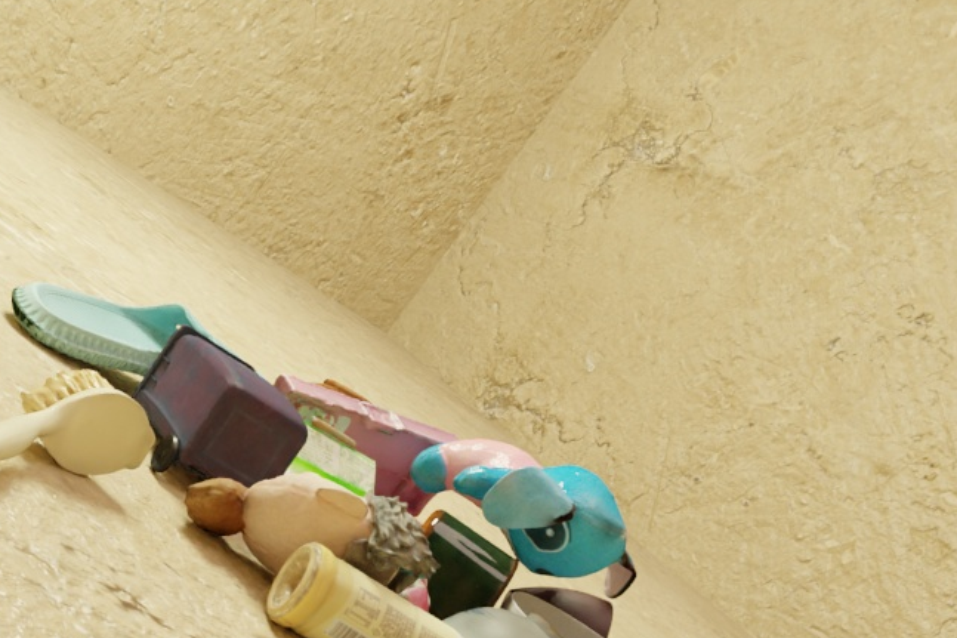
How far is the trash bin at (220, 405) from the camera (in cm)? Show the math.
Opposite edges: (142, 378), (283, 473)
Real size ≈ 13.1 cm
Apparent size = √((283 - 142)² + (473 - 378)²) = 170 px
Focal length ≈ 1360 px
Depth = focal length · real size / apparent size = 1360 · 13.1 / 170 = 104.8 cm
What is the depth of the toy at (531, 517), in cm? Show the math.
Opposite edges: (410, 475), (625, 540)
Real size ≈ 19.5 cm
Apparent size = √((625 - 410)² + (540 - 475)²) = 225 px
Depth = focal length · real size / apparent size = 1360 · 19.5 / 225 = 117.9 cm
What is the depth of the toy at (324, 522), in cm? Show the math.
Opposite edges: (187, 511), (427, 540)
Real size ≈ 16.3 cm
Apparent size = √((427 - 187)² + (540 - 511)²) = 242 px
Depth = focal length · real size / apparent size = 1360 · 16.3 / 242 = 91.6 cm
